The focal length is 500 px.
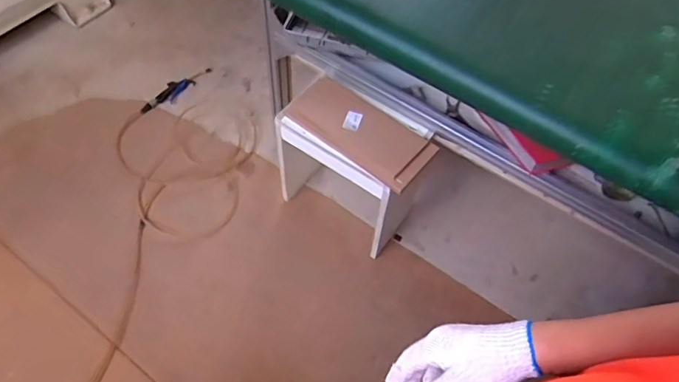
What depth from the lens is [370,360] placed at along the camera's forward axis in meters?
1.494

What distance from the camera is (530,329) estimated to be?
50.8 cm

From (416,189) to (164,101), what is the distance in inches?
43.52

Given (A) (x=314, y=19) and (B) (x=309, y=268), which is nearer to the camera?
(A) (x=314, y=19)

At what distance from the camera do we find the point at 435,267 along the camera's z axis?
65.45 inches

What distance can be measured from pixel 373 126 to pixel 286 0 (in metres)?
0.471

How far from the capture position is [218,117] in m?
2.034

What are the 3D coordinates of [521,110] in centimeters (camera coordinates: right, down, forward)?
(31.4, -13.9, 85.2)

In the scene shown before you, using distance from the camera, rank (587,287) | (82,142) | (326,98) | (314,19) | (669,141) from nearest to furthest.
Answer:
(669,141), (314,19), (326,98), (587,287), (82,142)

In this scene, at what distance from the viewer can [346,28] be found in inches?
39.20

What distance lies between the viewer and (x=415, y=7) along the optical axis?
1199mm

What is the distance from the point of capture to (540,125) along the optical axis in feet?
2.780

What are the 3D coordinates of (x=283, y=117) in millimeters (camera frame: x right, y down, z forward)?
(-156, -207, 1382)

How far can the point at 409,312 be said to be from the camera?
1580 mm

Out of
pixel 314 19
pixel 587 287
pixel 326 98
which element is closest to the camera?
pixel 314 19

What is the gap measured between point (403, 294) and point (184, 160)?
948 millimetres

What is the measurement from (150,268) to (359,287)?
26.74 inches

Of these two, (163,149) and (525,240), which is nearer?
(525,240)

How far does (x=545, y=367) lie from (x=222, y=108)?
178.3 centimetres

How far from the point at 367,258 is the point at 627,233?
2.530ft

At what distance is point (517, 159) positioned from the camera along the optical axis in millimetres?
1289

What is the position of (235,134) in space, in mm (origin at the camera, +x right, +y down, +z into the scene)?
(-422, -230, 2002)
